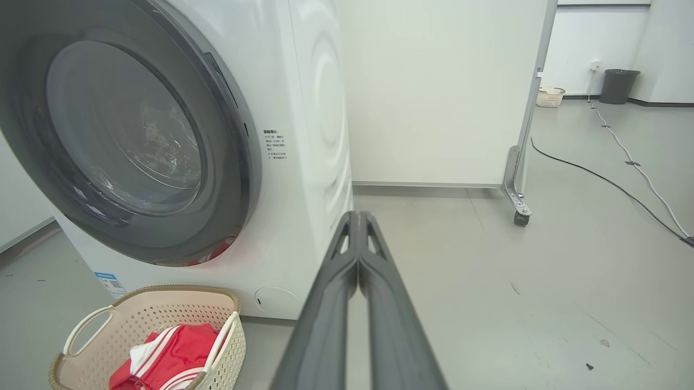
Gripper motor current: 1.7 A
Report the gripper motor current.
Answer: 1.7 A
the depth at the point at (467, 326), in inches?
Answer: 23.0
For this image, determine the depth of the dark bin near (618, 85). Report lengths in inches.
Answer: 90.7
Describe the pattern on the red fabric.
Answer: The red fabric has white stripes on it.
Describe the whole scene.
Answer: A white front-loading washing machine with a dark round door stands on a grey floor, with a basket of red and white clothes in front of it. A white panel on a wheeled frame is behind it, and a dark bin, a small light basket and some cables are further back on the right. The two dark jaws of a gripper reach in from the bottom of the view.
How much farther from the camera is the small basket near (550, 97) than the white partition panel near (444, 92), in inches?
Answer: 56.7
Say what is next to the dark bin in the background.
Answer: A small, light-coloured basket is next to the dark bin.
